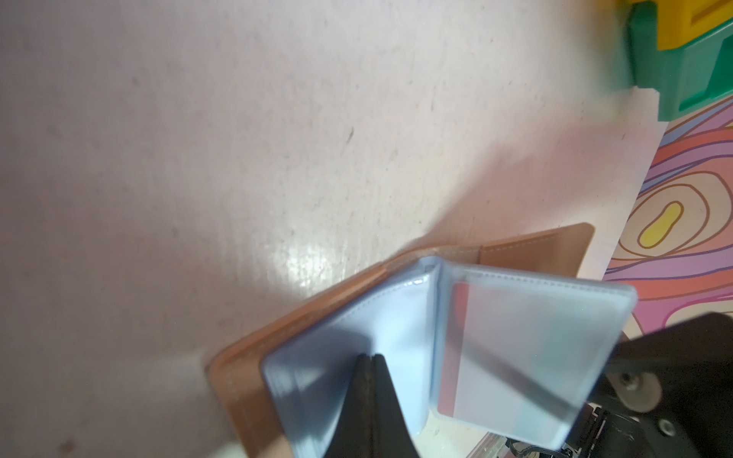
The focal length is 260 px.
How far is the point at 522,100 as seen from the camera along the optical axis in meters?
0.114

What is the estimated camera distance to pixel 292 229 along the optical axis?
6.7 cm

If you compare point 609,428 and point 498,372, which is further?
point 609,428

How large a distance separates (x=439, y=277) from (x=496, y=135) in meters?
0.061

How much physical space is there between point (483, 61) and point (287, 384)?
0.119 meters

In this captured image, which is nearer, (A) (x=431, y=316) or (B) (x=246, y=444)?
(B) (x=246, y=444)

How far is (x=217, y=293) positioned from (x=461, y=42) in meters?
0.097

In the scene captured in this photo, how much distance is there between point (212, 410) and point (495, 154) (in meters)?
0.133

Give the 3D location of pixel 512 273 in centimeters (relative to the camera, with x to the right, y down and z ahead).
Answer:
(5.2, 1.6, 9.2)

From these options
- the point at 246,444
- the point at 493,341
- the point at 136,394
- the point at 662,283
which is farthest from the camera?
the point at 662,283

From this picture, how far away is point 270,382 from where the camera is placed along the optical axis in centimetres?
7.4

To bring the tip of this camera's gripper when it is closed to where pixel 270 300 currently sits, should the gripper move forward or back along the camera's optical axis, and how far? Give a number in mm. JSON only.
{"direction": "back", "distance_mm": 23}

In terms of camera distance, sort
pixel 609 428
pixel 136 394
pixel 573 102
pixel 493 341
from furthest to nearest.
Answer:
pixel 609 428 → pixel 573 102 → pixel 493 341 → pixel 136 394

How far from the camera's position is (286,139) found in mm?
59

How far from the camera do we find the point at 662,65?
162mm

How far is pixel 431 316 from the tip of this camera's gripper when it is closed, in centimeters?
3.4

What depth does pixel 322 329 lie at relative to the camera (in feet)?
0.264

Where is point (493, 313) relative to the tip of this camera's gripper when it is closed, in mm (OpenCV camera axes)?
(50, -19, 5)

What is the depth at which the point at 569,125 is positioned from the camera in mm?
161

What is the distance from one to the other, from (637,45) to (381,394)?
0.903 feet

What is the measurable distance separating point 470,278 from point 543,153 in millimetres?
99

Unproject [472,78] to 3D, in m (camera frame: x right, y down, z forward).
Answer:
(0.036, -0.048, 0.089)

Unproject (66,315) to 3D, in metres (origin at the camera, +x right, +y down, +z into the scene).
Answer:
(-0.054, 0.015, 0.046)

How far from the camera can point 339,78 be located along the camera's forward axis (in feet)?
0.200

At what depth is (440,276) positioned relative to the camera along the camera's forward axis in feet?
0.335

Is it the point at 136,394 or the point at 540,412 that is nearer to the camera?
the point at 136,394

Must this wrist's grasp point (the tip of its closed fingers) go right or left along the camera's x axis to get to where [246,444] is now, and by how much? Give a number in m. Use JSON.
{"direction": "left", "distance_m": 0.036}
